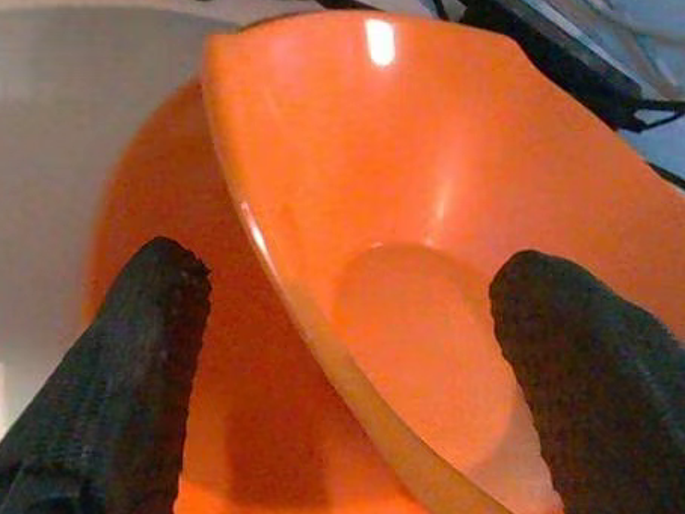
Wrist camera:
### closer one? the spot at pixel (675, 448) / the spot at pixel (403, 333)
Answer in JSON.
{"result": "spot at pixel (675, 448)"}

### Range to the spot at pixel (391, 250) in mm? Answer in JSON.
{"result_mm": 197}

### Looking at this photo, would you say the spot at pixel (548, 407) is nearer to the camera than the spot at pixel (507, 0)? Answer in JSON.
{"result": true}

### how far is it the spot at pixel (637, 85) to the spot at pixel (442, 474)
I need it in mm. Answer in JSON.
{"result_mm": 403}

### Camera distance of the spot at pixel (442, 474) in mm? Answer in JSON.
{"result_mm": 83}

### depth from camera for the spot at pixel (637, 85)
I need it in mm. Answer in JSON.
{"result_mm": 413}

### Kindly provide the distance between the spot at pixel (391, 250) and the spot at pixel (548, 407). I need it in mm. Answer in JSON.
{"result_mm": 110}

